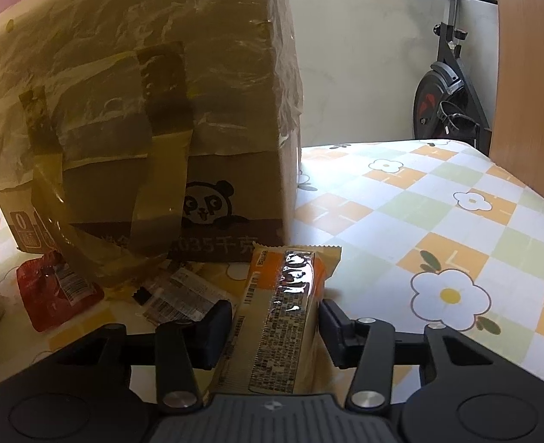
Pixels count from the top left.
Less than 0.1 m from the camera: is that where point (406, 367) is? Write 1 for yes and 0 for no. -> 0
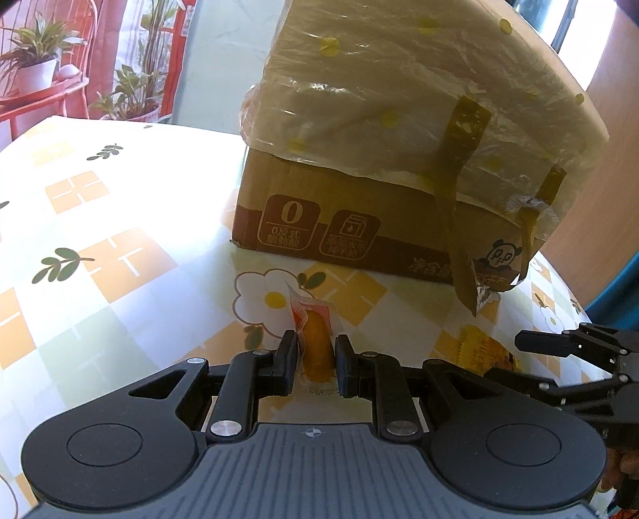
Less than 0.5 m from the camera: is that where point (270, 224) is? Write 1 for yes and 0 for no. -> 1
